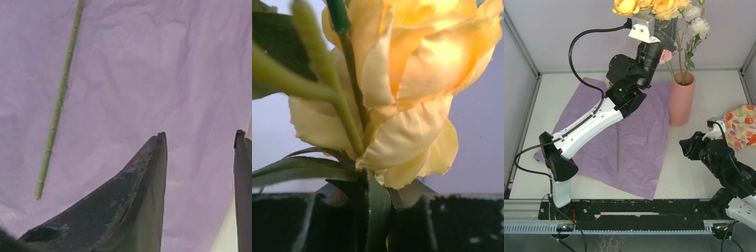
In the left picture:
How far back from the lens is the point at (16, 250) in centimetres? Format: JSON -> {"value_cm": 3.9}
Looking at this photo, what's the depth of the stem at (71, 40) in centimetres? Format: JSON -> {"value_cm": 46.1}
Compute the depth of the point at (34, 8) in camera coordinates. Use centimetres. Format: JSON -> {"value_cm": 50.5}
